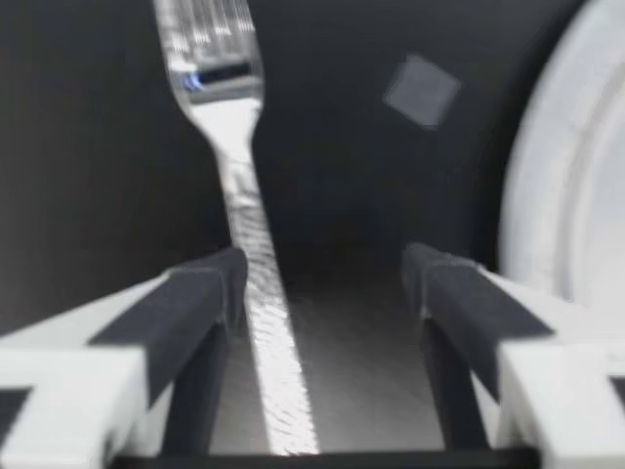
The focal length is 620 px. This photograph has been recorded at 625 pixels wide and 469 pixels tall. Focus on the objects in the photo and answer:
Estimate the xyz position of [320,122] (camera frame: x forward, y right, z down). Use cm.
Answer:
(19.3, -0.3, -3.4)

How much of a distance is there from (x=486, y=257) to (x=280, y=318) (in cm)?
7.0

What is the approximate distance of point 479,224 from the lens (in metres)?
0.203

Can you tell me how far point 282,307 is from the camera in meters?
0.198

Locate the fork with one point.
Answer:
(259, 294)

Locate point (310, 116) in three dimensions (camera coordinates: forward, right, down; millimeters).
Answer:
(192, -7, -35)

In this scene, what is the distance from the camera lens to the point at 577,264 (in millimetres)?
205

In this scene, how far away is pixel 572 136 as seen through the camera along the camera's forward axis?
194 millimetres

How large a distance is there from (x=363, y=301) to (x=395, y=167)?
0.044m

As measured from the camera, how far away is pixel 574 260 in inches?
8.03

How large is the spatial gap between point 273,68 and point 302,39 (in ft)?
0.041

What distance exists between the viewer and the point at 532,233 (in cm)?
19.8

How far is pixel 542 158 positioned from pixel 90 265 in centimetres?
14.3

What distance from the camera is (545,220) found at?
0.199 metres

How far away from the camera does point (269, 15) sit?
0.616 ft
